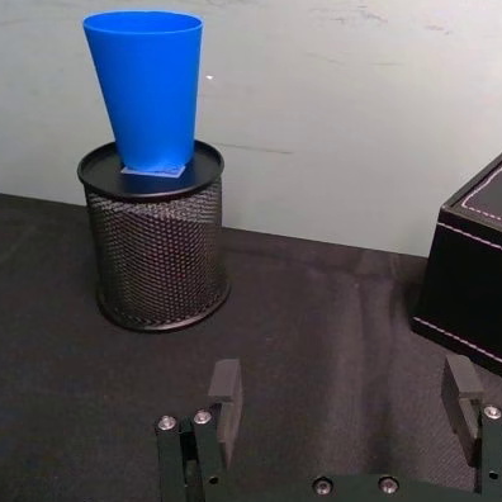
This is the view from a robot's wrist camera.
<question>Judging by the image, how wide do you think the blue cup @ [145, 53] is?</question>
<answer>5.1cm wide.</answer>
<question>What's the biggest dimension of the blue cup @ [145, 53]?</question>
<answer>That's around 9.4cm.</answer>
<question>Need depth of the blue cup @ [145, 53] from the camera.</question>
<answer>It's roughly 25.2cm from the lens.</answer>
